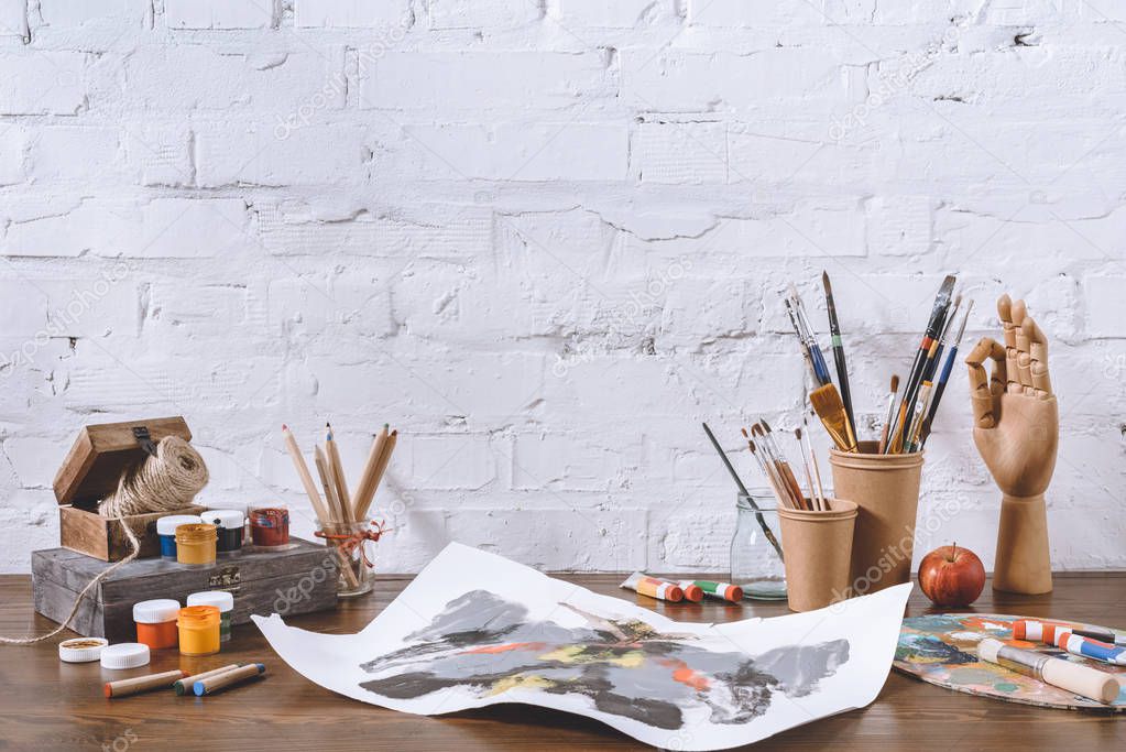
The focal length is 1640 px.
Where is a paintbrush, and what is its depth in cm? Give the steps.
Position in the image: (922, 360)
Edge pixels: (891, 450), (951, 274)
Span in pixels = √((951 − 891)² + (450 − 274)²) = 186 px
Actual span ≈ 18.1 cm
Distance from the camera = focal length × actual span ÷ span in pixels = 1640 × 18.1 ÷ 186 = 159.6 cm
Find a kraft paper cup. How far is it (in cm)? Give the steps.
Position in the image: (879, 512)
Edge pixels: (875, 442), (884, 587)
Span in pixels = √((884 − 875)² + (587 − 442)²) = 145 px
Actual span ≈ 13.9 cm
Distance from the camera = focal length × actual span ÷ span in pixels = 1640 × 13.9 ÷ 145 = 157.2 cm
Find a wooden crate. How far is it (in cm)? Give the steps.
Position in the image: (176, 581)
Edge pixels: (34, 592), (336, 579)
Span in pixels = √((336 − 34)² + (592 − 579)²) = 302 px
Actual span ≈ 27.7 cm
Distance from the camera = focal length × actual span ÷ span in pixels = 1640 × 27.7 ÷ 302 = 150.4 cm
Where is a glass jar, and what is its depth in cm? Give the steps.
Position in the image: (757, 548)
Edge pixels: (753, 493), (763, 599)
Span in pixels = √((763 − 753)² + (599 − 493)²) = 106 px
Actual span ≈ 10.5 cm
Distance from the camera = focal length × actual span ÷ span in pixels = 1640 × 10.5 ÷ 106 = 162.5 cm
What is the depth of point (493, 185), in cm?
173.4
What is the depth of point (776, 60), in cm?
172.9
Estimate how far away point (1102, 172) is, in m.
1.734
